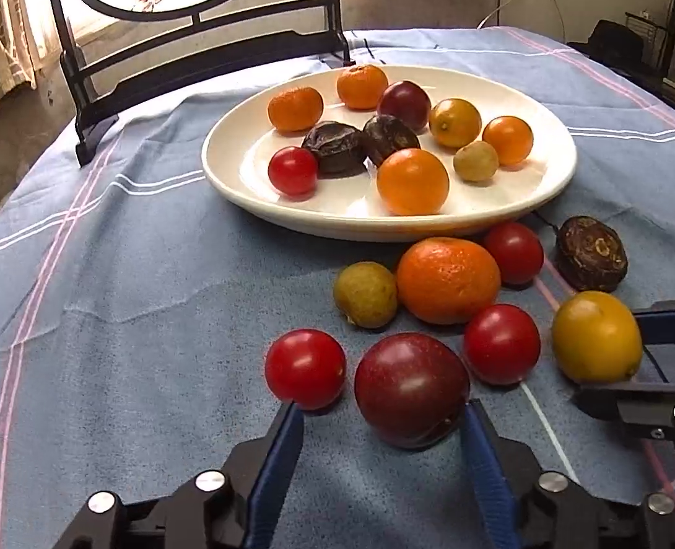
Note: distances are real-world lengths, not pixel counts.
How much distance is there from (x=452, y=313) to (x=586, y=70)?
1.820ft

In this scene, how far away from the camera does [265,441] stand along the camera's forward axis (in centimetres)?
9.2

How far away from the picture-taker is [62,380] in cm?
15.7

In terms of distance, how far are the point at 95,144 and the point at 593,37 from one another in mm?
1411

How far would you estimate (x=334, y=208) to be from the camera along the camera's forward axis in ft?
0.711

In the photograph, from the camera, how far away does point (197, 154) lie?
31.7cm

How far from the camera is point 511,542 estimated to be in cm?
5.6

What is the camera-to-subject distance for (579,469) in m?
0.103

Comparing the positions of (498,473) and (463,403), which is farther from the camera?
(463,403)

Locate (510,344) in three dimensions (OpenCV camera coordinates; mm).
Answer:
(60, 24, 122)

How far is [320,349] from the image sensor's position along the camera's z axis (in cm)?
13.2

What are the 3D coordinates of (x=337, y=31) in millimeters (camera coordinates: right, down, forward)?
(-8, -309, 412)

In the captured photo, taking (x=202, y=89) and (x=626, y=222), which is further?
(x=202, y=89)

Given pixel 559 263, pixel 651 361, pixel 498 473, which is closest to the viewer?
pixel 498 473

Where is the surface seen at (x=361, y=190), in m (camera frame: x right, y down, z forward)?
(0.014, -0.051, 0.228)

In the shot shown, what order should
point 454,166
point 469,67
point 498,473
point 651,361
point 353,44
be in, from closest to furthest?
point 498,473 → point 651,361 → point 454,166 → point 469,67 → point 353,44

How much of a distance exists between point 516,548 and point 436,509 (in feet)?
0.189

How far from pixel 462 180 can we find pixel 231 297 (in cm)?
15.5

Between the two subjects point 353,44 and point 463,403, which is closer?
point 463,403

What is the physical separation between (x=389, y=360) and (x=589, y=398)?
0.258 feet

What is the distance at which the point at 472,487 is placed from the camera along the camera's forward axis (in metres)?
0.108

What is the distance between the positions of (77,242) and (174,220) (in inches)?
3.67

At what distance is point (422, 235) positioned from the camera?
16.7 centimetres
